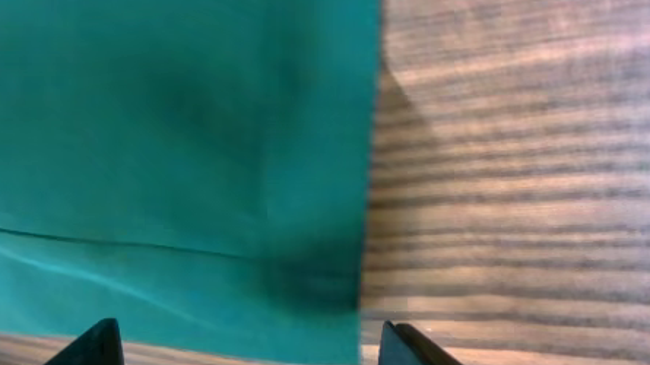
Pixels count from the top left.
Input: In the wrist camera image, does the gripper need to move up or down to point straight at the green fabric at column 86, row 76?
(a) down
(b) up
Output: (b)
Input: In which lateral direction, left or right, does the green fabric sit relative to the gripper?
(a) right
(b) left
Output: (b)
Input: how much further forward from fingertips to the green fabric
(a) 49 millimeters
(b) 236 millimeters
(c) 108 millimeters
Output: (a)
